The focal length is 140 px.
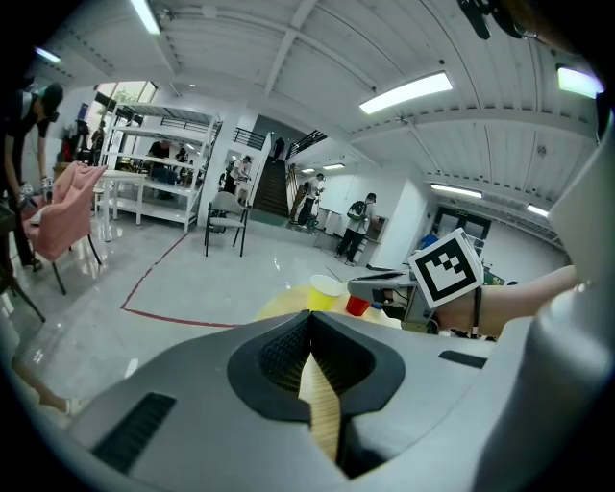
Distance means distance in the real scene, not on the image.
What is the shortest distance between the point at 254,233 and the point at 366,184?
11.284ft

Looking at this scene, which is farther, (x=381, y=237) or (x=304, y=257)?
(x=381, y=237)

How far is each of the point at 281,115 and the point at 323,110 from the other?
5.108 meters

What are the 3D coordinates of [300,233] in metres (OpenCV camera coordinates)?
(-0.205, -0.257, 3.549)

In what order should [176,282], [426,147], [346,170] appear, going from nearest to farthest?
[176,282] < [426,147] < [346,170]

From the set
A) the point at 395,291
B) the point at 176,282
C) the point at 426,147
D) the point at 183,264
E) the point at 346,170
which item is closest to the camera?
the point at 395,291

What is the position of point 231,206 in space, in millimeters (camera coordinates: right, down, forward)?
(-1082, -523, 1856)

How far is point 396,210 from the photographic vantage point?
3.167 metres

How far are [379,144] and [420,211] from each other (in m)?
2.291

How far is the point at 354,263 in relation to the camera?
336.2cm

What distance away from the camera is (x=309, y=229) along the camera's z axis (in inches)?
168.67

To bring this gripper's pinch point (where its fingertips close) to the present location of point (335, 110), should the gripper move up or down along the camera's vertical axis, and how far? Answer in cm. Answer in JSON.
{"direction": "up", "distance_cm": 270.5}

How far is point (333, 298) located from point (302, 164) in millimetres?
7153

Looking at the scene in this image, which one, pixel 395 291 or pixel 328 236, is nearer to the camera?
pixel 395 291

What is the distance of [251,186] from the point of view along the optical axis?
14.617ft

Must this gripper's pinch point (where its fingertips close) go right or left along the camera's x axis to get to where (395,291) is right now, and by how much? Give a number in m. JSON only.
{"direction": "right", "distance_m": 0.113}

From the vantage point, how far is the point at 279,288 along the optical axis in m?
1.612

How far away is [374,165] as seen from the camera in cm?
380.0

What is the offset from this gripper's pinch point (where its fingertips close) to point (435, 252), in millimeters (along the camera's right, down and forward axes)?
(145, -43, 32)

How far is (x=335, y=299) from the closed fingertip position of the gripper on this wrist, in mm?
182

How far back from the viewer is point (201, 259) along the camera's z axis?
1.509m

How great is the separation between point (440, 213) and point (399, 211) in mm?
2676

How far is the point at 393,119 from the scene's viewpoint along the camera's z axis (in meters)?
1.899

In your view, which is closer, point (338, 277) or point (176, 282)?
point (176, 282)

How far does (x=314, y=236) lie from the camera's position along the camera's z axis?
3739 mm

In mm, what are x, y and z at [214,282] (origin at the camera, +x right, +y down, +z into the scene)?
(-937, 387, 1279)

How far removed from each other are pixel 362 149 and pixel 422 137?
60.18 inches
